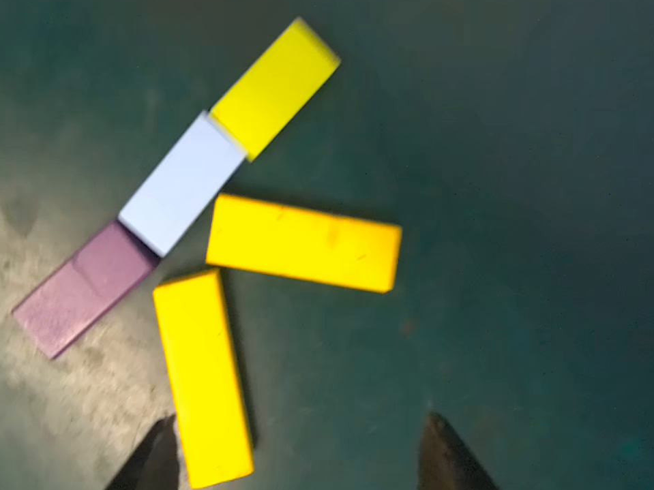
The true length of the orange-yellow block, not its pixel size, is 4 inches.
